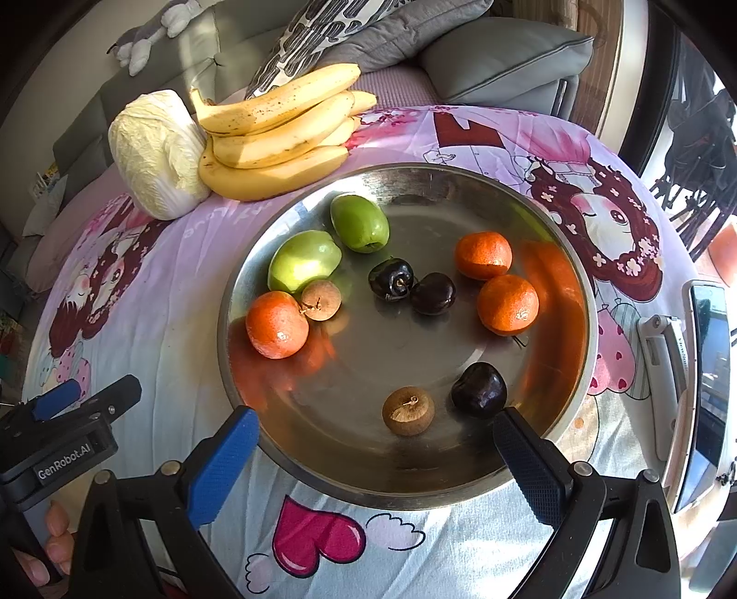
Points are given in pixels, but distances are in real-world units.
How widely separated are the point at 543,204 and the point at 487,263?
0.373ft

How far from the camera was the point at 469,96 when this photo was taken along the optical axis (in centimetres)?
31.9

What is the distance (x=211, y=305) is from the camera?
207 mm

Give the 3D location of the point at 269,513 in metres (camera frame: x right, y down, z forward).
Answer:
(-0.061, 0.110, 0.130)

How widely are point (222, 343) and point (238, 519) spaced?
111 millimetres

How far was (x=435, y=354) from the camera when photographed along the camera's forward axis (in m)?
0.168

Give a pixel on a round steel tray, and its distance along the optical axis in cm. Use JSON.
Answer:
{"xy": [576, 295], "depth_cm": 14.0}

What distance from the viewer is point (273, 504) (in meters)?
0.132

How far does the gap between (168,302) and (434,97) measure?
1.636 feet

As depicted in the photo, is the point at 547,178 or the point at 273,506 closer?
the point at 273,506

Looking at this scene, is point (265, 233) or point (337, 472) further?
point (265, 233)

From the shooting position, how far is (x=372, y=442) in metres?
0.148

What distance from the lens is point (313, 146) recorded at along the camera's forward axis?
0.247 metres

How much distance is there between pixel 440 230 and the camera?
0.682 feet

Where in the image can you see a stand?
(665, 391)

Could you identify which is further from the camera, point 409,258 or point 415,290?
point 409,258

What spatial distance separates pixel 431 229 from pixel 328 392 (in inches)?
5.66

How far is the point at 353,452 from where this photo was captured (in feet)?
0.467

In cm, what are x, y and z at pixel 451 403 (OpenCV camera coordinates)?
(4.4, 4.5, 15.3)
